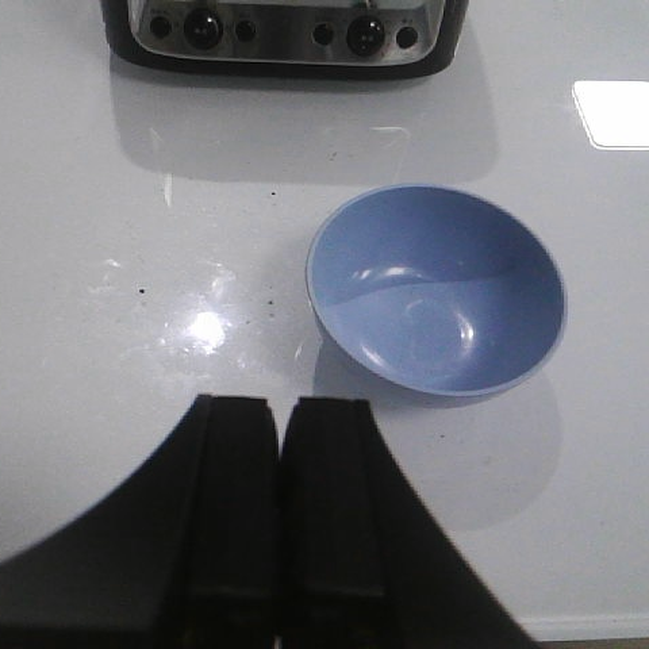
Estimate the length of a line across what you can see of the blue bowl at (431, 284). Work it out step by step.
Physical size ≈ 13.3 cm
Edges: (312, 249), (561, 332)
Size in the image = √((561 - 312)² + (332 - 249)²) = 262 px
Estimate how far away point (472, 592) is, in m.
0.071
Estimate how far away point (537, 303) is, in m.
0.360
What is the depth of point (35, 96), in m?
0.492
